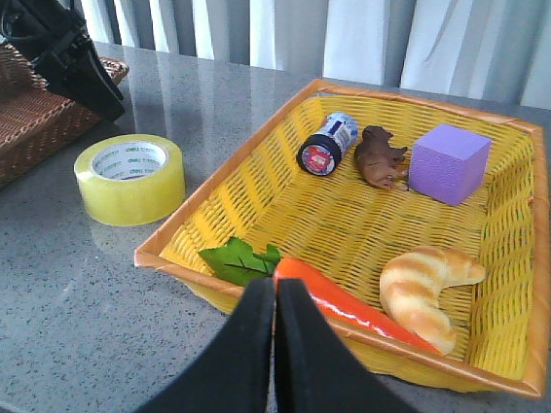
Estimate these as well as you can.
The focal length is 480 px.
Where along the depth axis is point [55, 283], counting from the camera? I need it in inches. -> 17.5 in from the camera.
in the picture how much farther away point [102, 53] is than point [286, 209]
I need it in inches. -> About 14.4 in further away.
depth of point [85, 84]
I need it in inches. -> 20.9 in from the camera.
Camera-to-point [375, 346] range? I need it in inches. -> 12.0 in or so.
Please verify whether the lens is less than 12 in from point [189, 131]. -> nope
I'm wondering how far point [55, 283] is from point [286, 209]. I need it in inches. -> Somewhere around 9.4 in.
